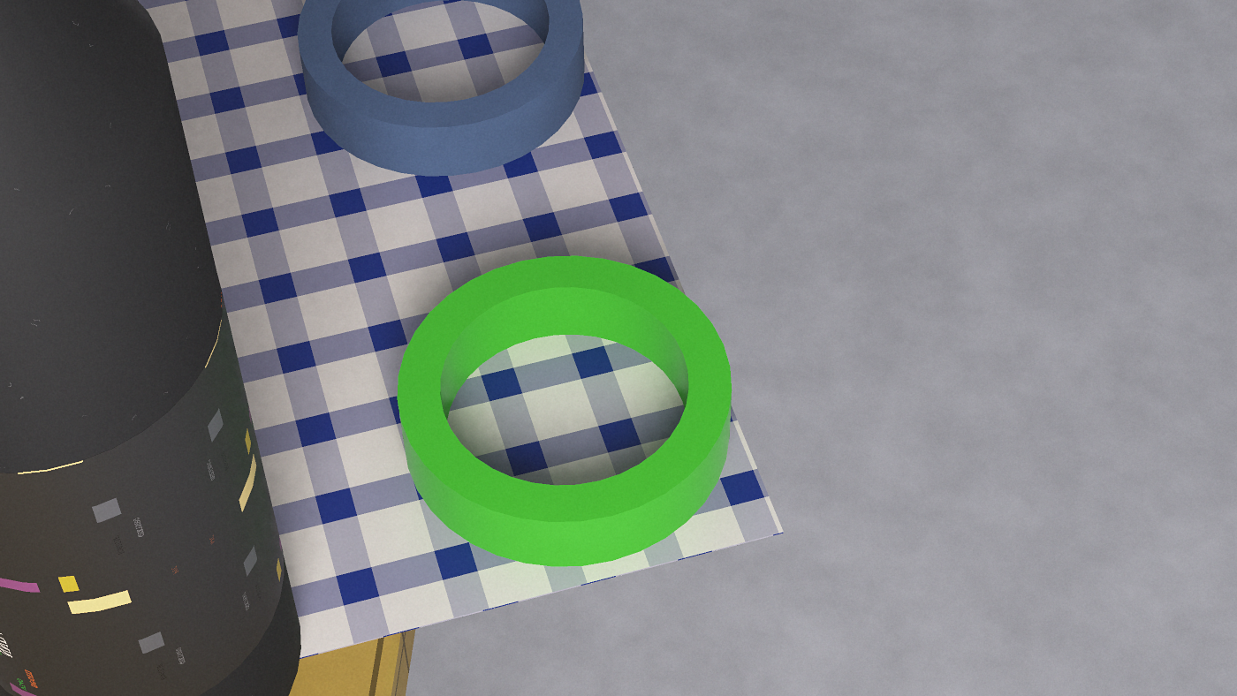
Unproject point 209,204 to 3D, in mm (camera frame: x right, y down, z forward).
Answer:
(-139, -49, 765)

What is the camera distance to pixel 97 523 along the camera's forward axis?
20.79 inches

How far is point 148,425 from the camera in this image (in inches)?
20.25

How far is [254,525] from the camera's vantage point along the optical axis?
58.5cm

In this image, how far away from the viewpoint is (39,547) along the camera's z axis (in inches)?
20.89

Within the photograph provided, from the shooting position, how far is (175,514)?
543mm

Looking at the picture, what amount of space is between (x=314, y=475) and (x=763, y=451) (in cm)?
114.8

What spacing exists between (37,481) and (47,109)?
0.103 metres

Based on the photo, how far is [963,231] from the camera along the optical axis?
77.37 inches

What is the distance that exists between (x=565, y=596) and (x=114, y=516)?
1222 mm

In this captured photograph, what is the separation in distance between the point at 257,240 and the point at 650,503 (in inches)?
7.13

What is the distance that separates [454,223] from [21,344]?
0.296 meters

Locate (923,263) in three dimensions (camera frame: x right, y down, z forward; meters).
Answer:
(0.264, -0.073, 1.943)

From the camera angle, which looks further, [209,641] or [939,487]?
[939,487]

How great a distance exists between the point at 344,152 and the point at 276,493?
0.143 m

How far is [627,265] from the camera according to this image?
714mm

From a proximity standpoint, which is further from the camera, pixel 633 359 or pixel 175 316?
pixel 633 359

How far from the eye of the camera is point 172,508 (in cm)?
54.0

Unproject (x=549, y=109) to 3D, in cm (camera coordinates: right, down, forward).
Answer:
(-2.4, -8.2, 77.1)

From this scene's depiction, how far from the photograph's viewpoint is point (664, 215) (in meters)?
1.980

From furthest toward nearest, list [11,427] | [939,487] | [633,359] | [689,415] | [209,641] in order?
[939,487] → [633,359] → [689,415] → [209,641] → [11,427]

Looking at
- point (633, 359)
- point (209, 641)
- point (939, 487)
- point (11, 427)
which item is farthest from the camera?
point (939, 487)
